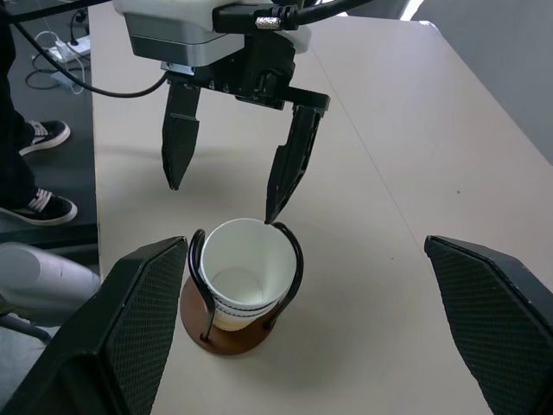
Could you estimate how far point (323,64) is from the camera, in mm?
Somewhere near 631 millimeters.
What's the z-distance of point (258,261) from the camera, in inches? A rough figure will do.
Roughly 13 inches.
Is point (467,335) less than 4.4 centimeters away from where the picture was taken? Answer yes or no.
no
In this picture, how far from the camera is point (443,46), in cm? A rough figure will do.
It's 80 centimeters away.
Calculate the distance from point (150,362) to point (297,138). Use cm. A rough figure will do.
Straight line: 15 centimeters.
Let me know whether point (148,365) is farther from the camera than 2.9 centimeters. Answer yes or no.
yes
